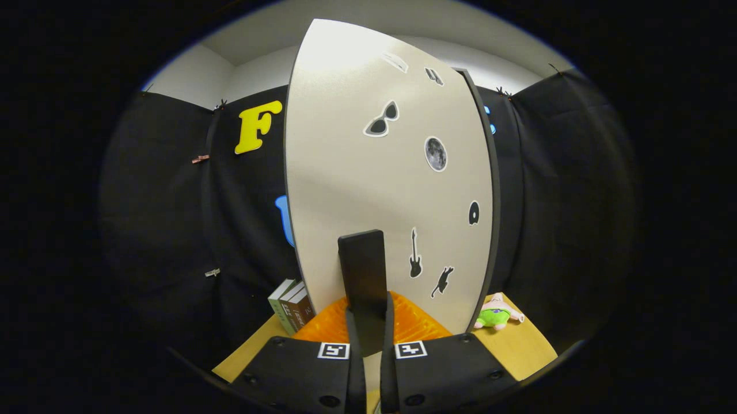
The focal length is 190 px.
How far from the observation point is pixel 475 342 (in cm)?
5.8

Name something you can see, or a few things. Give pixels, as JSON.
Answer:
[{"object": "handle", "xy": [364, 276]}, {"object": "table", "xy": [518, 351]}, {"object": "cabinet door", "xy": [357, 172]}, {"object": "orange ribbed mat", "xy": [414, 325]}, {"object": "small dark disc", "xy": [474, 212]}, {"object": "cat", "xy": [442, 282]}]
